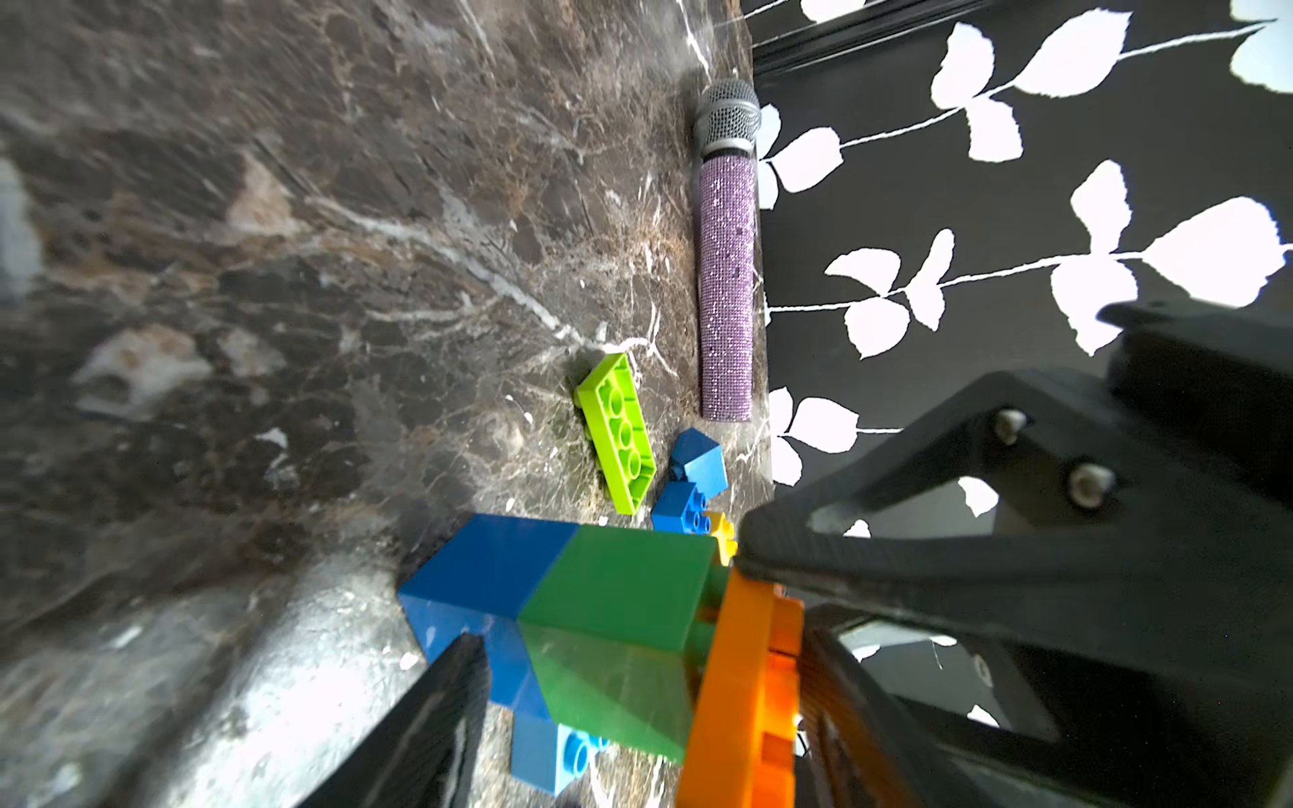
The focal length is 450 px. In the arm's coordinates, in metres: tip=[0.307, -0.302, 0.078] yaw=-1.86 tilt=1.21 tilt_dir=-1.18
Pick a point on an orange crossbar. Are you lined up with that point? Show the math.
Orange crossbar: pixel (738, 769)
Spot straight below the gripper: (635, 648)
Gap right in the image ≈ -0.023 m (measured in the arm's xy plane; from this camera angle, the point appears right of the landing spot)
Gap up in the image ≈ -0.005 m
Image right, in the arm's axes = (cos(yaw), sin(yaw)) = (cos(-1.86), sin(-1.86)) = (-0.285, -0.958)
Image up, in the arm's axes = (-sin(yaw), cos(yaw)) = (0.958, -0.285)
Move = gap right * image right + gap up * image up = -0.023 * (-0.285, -0.958) + (-0.005) * (0.958, -0.285) = (0.002, 0.023) m
New position = tip + move = (0.307, -0.302) + (0.002, 0.023) = (0.309, -0.279) m
Length of the move = sqrt(0.002^2 + 0.023^2) = 0.023 m
Lined up (within 0.02 m)? 0.023 >= 0.02, so no
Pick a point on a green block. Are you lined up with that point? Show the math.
Green block: pixel (608, 394)
Spot straight below the gripper: (635, 648)
Gap right in the image ≈ 0.078 m (measured in the arm's xy plane; from this camera angle, the point appears left of the landing spot)
Gap up in the image ≈ 0.066 m
Image right, in the arm's axes = (cos(yaw), sin(yaw)) = (cos(-1.86), sin(-1.86)) = (-0.285, -0.958)
Image up, in the arm's axes = (-sin(yaw), cos(yaw)) = (0.958, -0.285)
Move = gap right * image right + gap up * image up = 0.078 * (-0.285, -0.958) + 0.066 * (0.958, -0.285) = (0.041, -0.094) m
New position = tip + move = (0.307, -0.302) + (0.041, -0.094) = (0.348, -0.396) m
Length of the move = sqrt(0.041^2 + (-0.094)^2) = 0.103 m
Lined up (within 0.02 m)? 0.103 >= 0.02, so no
